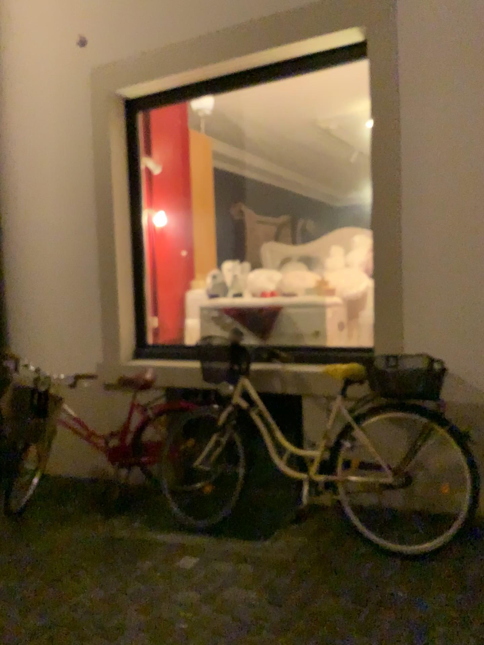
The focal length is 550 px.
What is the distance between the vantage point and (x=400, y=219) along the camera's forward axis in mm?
2951

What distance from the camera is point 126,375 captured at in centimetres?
385

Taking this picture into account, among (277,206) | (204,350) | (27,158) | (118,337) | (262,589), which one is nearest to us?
(262,589)

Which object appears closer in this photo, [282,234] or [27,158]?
[282,234]

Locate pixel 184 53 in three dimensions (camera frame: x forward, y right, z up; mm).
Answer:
(3561, -372, 1716)

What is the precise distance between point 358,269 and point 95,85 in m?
2.31

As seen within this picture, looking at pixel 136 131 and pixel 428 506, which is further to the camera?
pixel 136 131

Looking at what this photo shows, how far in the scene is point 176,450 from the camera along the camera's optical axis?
3551 mm

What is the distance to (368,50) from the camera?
301 cm

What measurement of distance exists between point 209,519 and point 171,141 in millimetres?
3066

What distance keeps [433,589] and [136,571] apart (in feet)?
4.53

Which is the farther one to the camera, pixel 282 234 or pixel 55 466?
pixel 55 466

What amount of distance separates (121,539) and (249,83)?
115 inches

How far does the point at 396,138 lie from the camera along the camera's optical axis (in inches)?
117

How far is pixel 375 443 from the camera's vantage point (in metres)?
2.99

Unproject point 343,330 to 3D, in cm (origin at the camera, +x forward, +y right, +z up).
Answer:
(345, 65, -9)

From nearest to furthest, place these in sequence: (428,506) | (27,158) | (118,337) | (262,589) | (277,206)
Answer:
(262,589) < (428,506) < (277,206) < (118,337) < (27,158)

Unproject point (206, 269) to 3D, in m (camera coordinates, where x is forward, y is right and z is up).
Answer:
(4.28, -0.27, 0.36)

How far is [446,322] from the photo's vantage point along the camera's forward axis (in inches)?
114

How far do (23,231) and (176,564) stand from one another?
2894mm

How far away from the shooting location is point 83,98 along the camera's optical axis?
3.99m

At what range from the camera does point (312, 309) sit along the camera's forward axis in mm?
3553

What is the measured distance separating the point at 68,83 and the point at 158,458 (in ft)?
9.21
